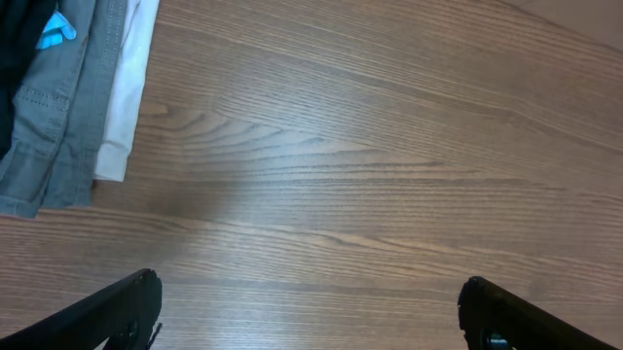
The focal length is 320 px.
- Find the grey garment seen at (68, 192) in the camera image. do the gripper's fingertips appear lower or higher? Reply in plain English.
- The gripper's fingertips are lower in the camera image.
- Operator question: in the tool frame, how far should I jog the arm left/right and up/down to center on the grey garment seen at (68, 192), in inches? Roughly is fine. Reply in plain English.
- The alignment correction needed for the grey garment seen at (68, 192) in the gripper's own frame is 9in left and 3in down.
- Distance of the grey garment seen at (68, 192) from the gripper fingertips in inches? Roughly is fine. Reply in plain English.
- From the fingertips, the distance to the grey garment seen at (68, 192) comes to 12in.
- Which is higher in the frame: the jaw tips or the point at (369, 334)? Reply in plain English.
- In the frame, the jaw tips appear higher than the point at (369, 334).
